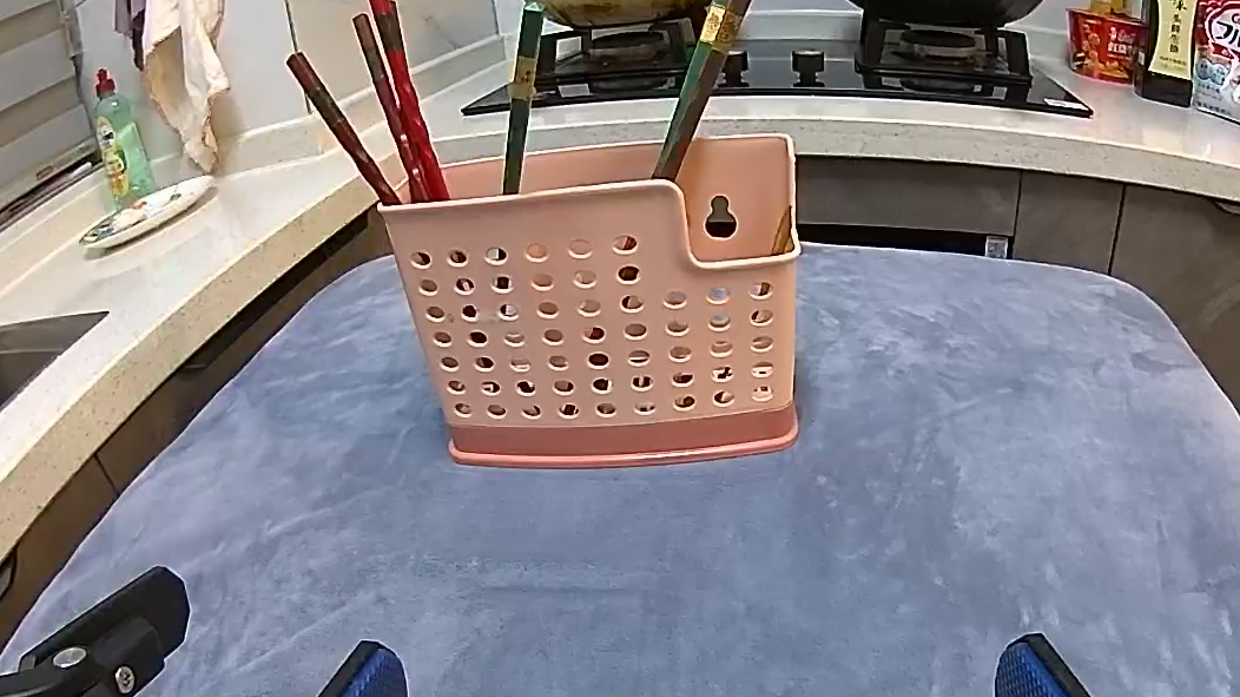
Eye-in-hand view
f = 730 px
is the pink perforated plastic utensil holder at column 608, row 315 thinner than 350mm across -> yes
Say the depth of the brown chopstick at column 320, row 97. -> 25.9cm
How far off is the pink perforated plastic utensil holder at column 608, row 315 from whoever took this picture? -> 32.0cm
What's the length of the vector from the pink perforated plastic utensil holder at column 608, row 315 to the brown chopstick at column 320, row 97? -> 16.6cm
